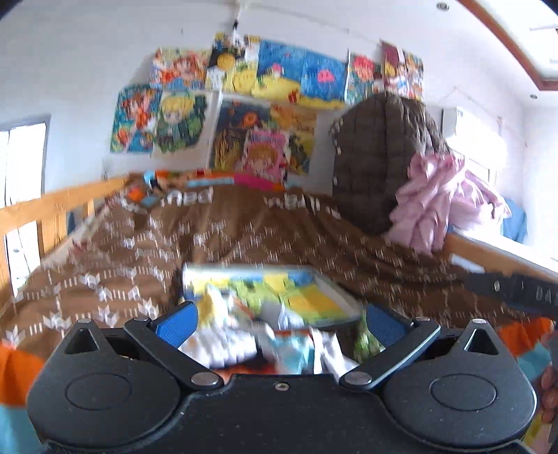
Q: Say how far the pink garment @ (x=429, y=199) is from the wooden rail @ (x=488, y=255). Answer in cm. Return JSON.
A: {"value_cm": 27.0}
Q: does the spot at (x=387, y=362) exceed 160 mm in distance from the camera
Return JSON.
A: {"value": false}
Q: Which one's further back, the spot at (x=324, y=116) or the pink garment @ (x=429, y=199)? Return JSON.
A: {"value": "spot at (x=324, y=116)"}
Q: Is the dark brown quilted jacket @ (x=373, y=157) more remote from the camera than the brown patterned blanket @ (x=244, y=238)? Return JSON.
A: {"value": true}
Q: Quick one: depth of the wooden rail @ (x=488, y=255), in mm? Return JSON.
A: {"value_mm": 554}
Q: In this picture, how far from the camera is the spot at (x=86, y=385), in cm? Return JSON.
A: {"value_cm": 4.6}
